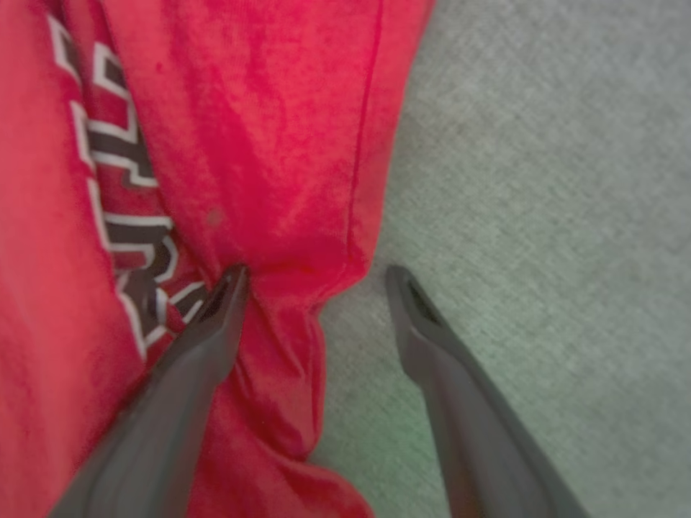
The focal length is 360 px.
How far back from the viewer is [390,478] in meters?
0.103

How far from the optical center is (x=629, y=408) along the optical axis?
100 millimetres

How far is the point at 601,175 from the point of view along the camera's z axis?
83 millimetres

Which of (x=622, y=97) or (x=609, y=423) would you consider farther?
(x=609, y=423)

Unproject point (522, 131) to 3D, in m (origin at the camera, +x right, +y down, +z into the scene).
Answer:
(0.039, -0.028, 0.079)

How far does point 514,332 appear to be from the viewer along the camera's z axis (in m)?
0.091

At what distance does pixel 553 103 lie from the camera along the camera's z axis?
0.257 ft

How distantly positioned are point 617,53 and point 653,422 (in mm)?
97

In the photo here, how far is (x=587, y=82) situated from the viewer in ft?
0.255

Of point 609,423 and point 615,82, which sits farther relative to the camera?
point 609,423

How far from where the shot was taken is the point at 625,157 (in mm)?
82

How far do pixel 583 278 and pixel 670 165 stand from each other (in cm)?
3.2

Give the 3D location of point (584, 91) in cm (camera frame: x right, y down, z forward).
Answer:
(5.1, -3.6, 7.8)

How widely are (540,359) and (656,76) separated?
0.070 metres

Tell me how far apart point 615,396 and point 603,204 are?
0.174 feet

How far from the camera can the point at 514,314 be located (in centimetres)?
9.0

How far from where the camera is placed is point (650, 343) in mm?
95

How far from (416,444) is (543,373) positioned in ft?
0.127

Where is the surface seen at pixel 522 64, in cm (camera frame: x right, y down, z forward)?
(3.8, -4.1, 7.6)
